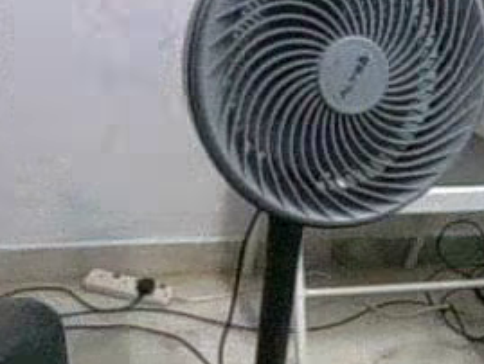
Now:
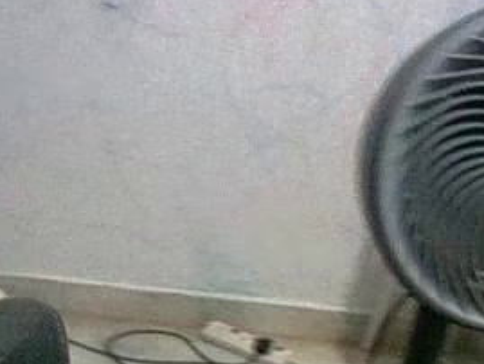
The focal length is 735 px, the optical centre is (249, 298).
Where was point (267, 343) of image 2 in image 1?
[149, 283]
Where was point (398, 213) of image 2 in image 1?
[224, 124]
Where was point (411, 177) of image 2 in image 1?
[230, 87]
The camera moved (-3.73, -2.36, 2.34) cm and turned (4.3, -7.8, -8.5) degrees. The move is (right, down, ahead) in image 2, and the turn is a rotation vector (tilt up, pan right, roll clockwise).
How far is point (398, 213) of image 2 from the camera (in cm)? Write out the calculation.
Match in image 1: (224, 124)
Lens distortion: small
Corrected for the turn = (224, 124) rotated by (-4.3, 7.8, 8.5) degrees = (345, 186)
Disparity in x = 345 − 398 = -53 px
Pixels from centre = 345 − 249 = 96 px
Depth = (focal length × move right − pixels from centre × move ahead) ÷ disparity = (735 × (-3.73) − 96 × 2.34) ÷ (-53) = (-2741.55 − 224.64) ÷ (-53) = -2966.19 ÷ (-53) = 56.0 cm
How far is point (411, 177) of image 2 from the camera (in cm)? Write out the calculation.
Match in image 1: (230, 87)
Lens distortion: small
Corrected for the turn = (230, 87) rotated by (-4.3, 7.8, 8.5) degrees = (357, 151)
Disparity in x = 357 − 411 = -54 px
Pixels from centre = 357 − 249 = 108 px
Depth = (focal length × move right − pixels from centre × move ahead) ÷ disparity = (735 × (-3.73) − 108 × 2.34) ÷ (-54) = (-2741.55 − 252.72) ÷ (-54) = -2994.27 ÷ (-54) = 55.4 cm
